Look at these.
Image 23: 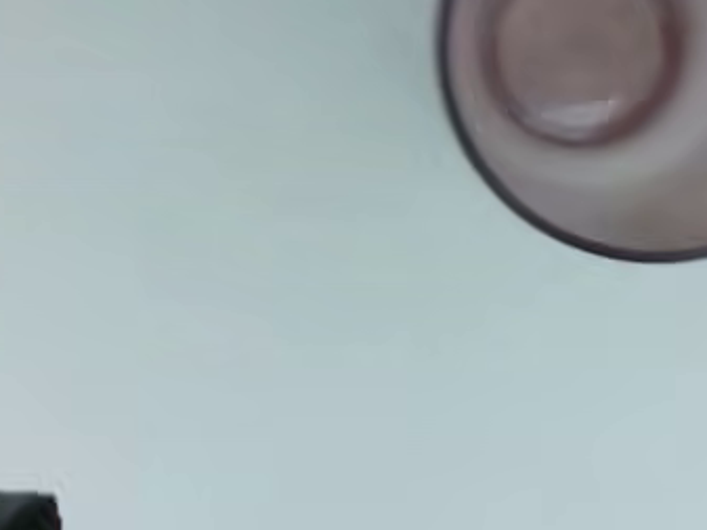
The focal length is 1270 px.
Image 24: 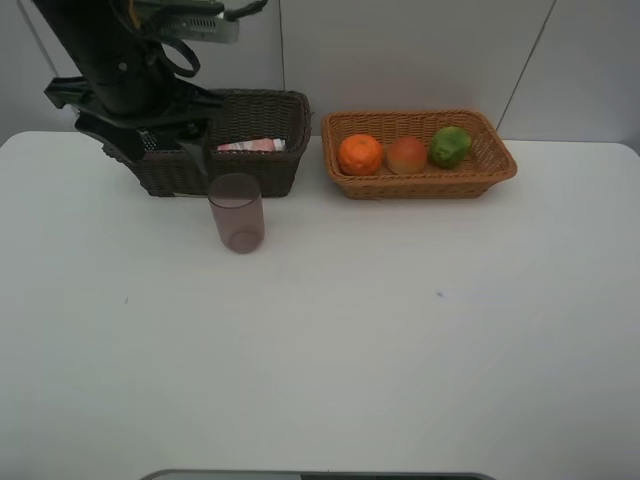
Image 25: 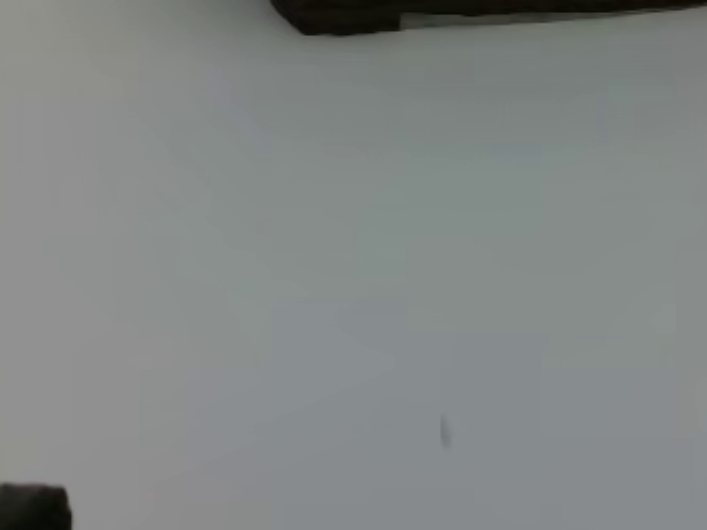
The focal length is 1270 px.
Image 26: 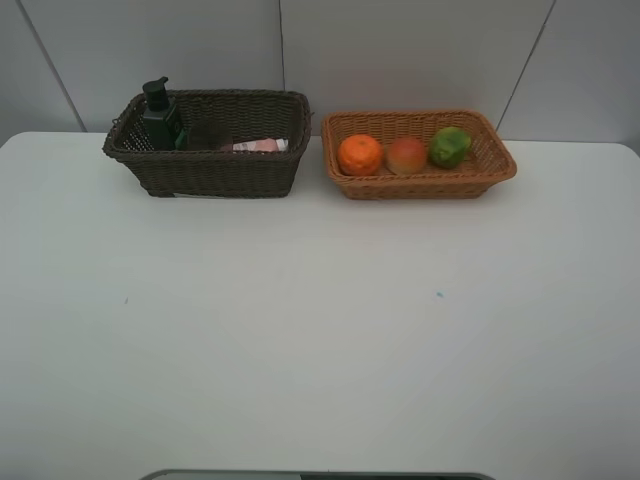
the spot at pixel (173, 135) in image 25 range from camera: 0.512 m
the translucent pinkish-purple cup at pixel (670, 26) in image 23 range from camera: 0.276 m
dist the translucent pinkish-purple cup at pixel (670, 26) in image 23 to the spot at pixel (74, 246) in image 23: 0.143 m
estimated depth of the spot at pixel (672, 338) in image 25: 0.451 m
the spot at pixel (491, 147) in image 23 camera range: 0.283 m
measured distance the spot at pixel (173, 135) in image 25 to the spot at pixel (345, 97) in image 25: 0.072 m
